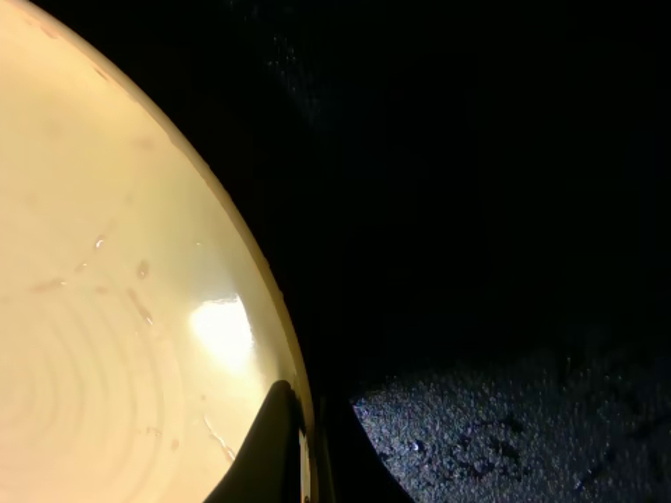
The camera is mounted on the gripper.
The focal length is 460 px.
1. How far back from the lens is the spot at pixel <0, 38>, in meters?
0.082
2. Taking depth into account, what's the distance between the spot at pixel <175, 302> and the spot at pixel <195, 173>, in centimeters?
2.7
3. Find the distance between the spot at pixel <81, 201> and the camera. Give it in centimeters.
8.8
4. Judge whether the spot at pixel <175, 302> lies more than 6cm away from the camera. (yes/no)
yes
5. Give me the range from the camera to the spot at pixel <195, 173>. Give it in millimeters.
83
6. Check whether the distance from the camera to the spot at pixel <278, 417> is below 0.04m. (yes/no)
no
